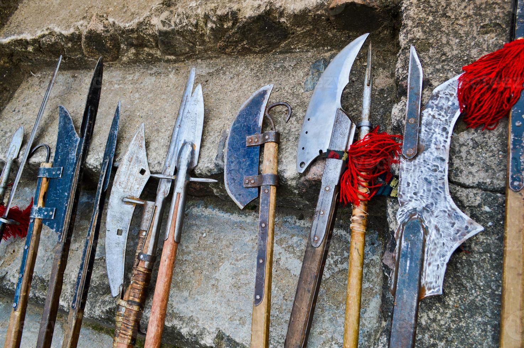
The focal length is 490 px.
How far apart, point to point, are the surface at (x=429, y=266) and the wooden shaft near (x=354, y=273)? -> 6 in
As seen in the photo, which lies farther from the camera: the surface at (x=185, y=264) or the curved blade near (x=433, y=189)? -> the surface at (x=185, y=264)
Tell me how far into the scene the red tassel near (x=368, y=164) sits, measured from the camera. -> 44 in
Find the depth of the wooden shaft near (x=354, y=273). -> 42 in
